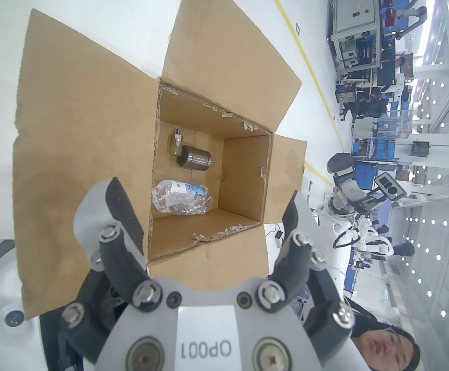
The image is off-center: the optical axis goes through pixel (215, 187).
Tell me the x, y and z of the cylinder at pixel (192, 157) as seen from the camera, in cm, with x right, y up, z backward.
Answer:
(-4.8, 5.8, -38.8)
